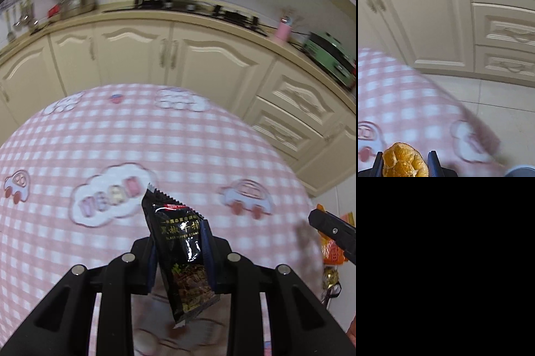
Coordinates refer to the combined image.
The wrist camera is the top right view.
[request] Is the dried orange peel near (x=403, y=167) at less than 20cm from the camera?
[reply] Yes.
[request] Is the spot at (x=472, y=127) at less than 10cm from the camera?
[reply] No.
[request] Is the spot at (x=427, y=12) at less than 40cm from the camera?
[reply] No.
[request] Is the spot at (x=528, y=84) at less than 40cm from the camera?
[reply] No.
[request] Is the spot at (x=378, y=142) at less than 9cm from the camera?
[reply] No.
